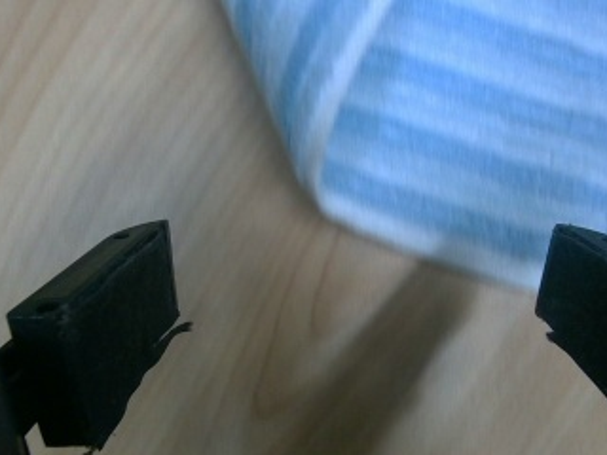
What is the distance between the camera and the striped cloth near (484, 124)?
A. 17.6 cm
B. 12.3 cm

B

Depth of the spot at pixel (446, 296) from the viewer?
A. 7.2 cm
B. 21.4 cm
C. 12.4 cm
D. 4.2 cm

C

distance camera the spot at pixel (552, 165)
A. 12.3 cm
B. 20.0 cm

A

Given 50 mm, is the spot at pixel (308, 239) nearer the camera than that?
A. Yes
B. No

B

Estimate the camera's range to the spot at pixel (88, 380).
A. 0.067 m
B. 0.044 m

A

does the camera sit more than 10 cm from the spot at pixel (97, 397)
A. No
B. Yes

A

